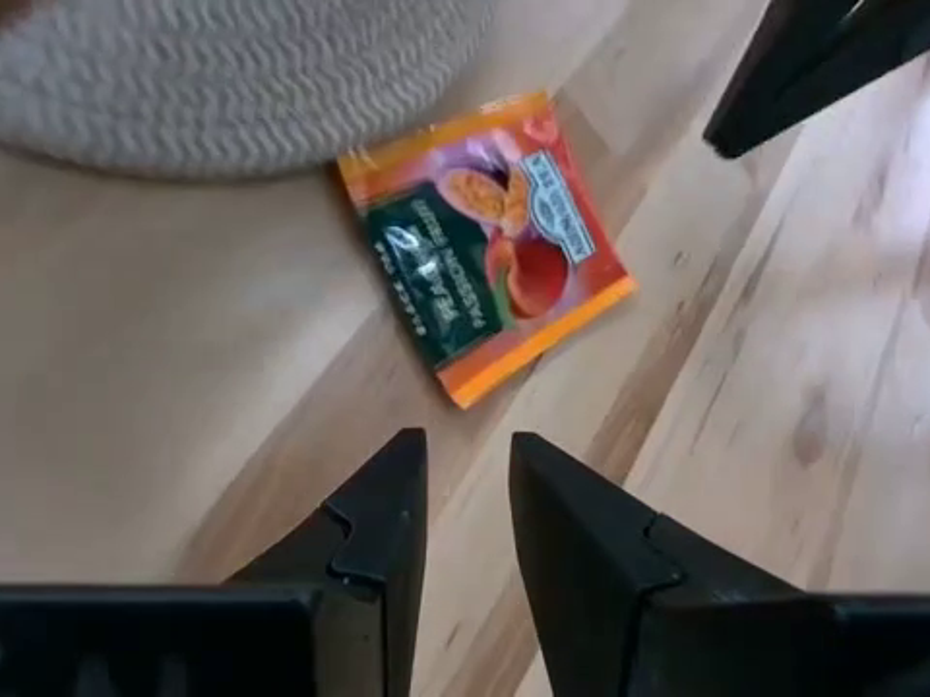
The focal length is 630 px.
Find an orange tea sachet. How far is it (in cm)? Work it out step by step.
Position in the image: (481, 244)
Edges: (437, 123), (541, 353)
Apparent size = √((541 − 437)² + (353 − 123)²) = 252 px
Physical size ≈ 6.5 cm
Depth = focal length × physical size / apparent size = 630 × 6.5 / 252 = 16.2 cm
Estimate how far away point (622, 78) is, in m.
0.20
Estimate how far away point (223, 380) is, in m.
0.13
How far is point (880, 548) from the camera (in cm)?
23.8
